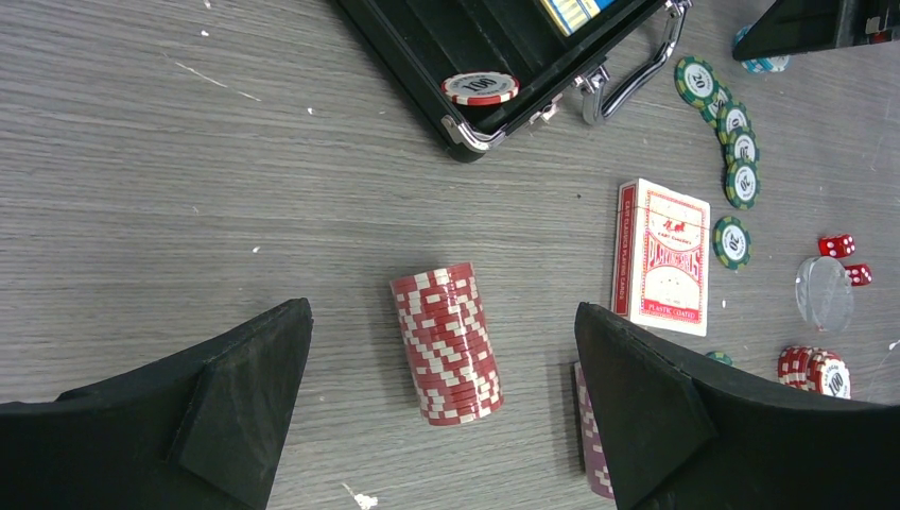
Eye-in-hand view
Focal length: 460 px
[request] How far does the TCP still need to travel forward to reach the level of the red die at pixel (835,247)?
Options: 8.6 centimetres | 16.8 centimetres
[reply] 16.8 centimetres
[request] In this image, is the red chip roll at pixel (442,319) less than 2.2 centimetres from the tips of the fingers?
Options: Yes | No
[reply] No
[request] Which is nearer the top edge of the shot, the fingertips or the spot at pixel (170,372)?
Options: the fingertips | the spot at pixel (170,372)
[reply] the fingertips
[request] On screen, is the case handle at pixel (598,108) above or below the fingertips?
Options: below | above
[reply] above
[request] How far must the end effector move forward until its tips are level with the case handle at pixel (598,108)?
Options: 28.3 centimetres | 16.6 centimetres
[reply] 16.6 centimetres
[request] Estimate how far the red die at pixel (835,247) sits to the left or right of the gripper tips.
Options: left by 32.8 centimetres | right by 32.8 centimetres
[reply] right by 32.8 centimetres
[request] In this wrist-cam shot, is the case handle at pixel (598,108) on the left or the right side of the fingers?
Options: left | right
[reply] right
